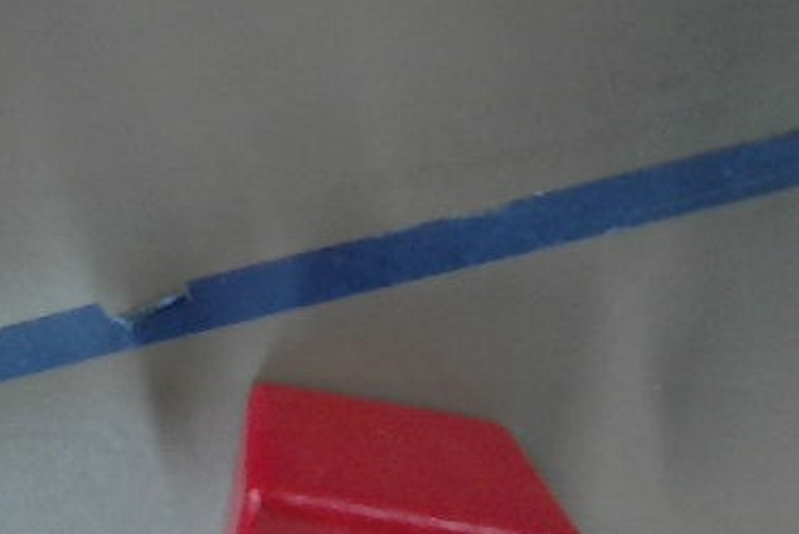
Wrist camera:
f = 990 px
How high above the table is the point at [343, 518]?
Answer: roughly 4.7 centimeters
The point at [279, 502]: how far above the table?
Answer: roughly 4.6 centimeters
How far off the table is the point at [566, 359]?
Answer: roughly 0.0 centimeters
